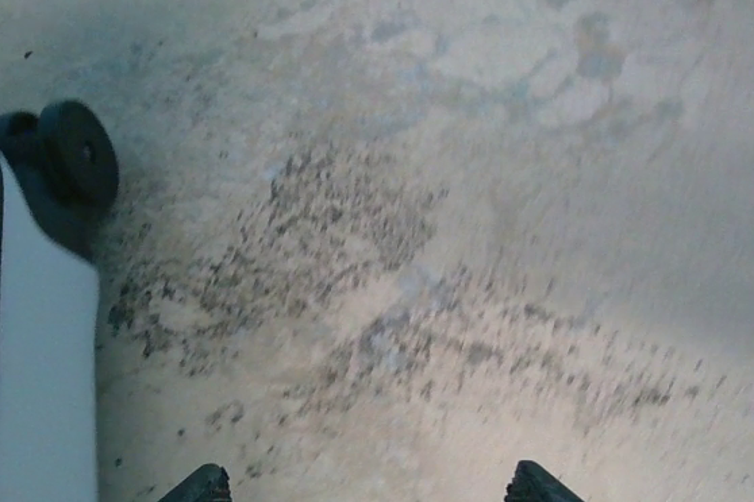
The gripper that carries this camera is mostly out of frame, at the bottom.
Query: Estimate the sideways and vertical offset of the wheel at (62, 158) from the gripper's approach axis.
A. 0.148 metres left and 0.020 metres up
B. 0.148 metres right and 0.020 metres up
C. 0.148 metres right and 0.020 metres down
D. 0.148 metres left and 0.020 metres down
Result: A.
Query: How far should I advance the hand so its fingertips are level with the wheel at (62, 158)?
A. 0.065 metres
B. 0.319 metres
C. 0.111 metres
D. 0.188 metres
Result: D.
